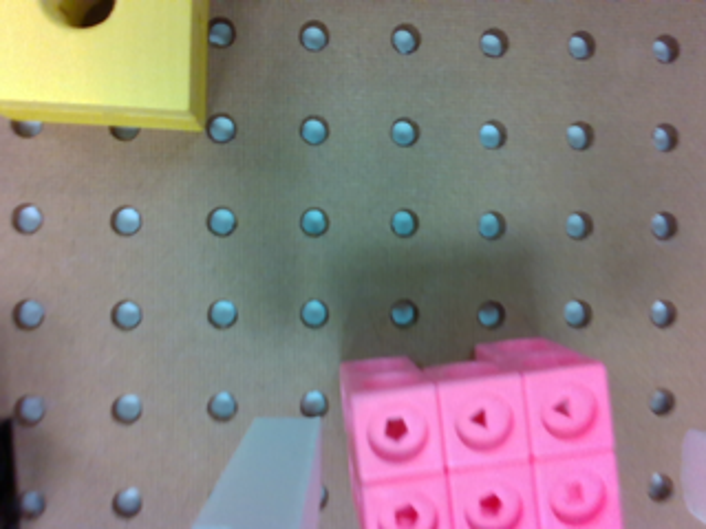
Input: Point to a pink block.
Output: [477, 439]
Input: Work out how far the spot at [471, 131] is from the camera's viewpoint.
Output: about 19.2 centimetres
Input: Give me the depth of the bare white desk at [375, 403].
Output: No bare white desk in view, so I can't say.
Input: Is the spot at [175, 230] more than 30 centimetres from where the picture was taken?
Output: no
